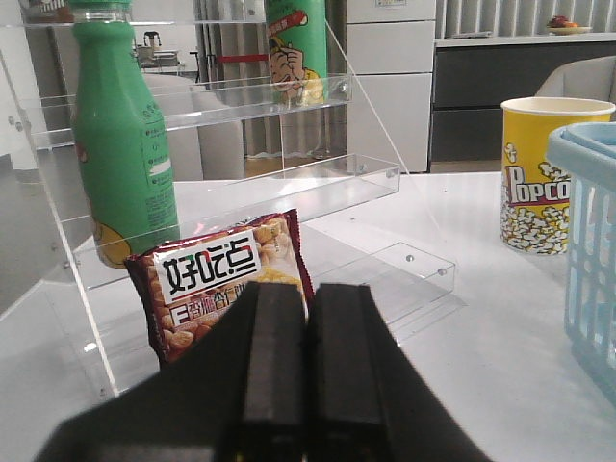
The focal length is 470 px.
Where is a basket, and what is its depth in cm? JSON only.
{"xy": [582, 148], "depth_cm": 32.4}
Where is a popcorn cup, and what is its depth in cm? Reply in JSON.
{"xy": [535, 187], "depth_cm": 55.0}
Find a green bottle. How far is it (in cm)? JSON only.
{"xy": [118, 124], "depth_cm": 33.3}
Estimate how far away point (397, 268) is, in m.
0.566
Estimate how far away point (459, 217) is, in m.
0.710
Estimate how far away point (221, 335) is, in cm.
9.0
